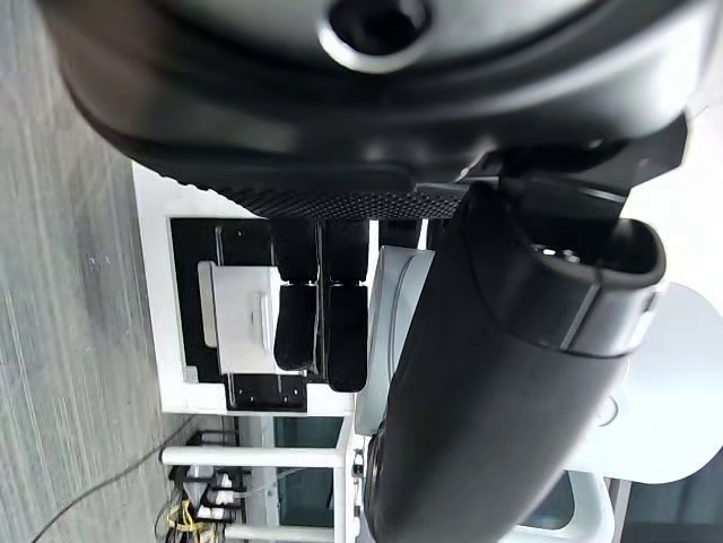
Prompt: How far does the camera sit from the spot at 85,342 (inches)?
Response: ~36.8in

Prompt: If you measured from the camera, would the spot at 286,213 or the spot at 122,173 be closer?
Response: The spot at 286,213

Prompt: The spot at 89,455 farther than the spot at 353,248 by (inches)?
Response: ~31.9in

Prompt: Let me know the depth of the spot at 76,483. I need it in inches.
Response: ~35.1in

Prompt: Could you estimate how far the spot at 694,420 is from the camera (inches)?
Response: ~4.3in

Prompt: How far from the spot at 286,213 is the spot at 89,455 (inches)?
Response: ~49.0in

